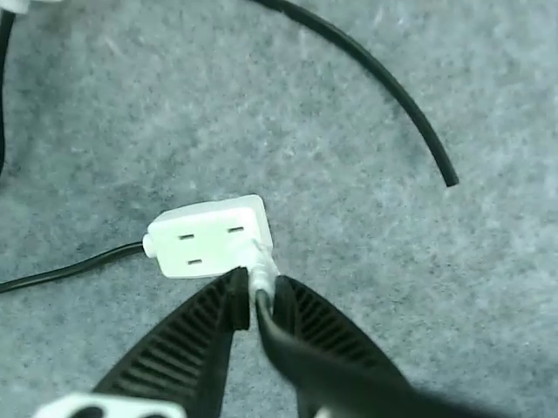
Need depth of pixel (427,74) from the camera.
5.7 in.
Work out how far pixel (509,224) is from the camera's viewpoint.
6.4 in.
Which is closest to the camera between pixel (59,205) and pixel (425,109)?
Pixel (425,109).
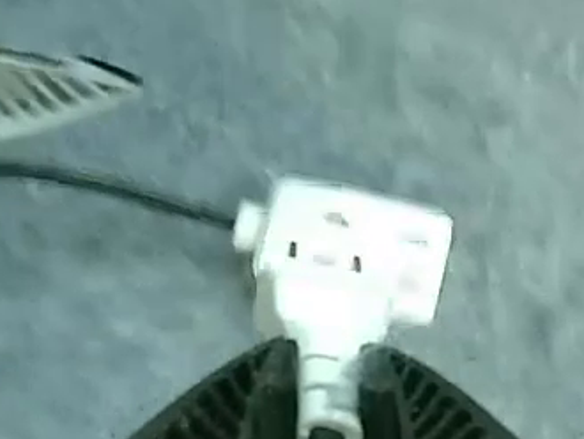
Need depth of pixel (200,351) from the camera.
8.7 in.
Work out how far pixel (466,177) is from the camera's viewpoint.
8.9 in.
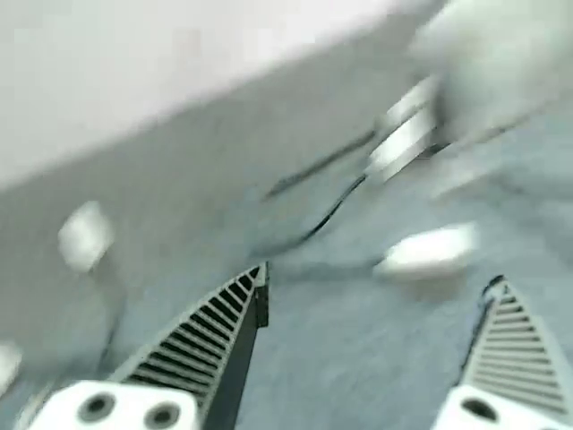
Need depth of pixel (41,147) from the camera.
18.6 in.
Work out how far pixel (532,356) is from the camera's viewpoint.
3.3 in.
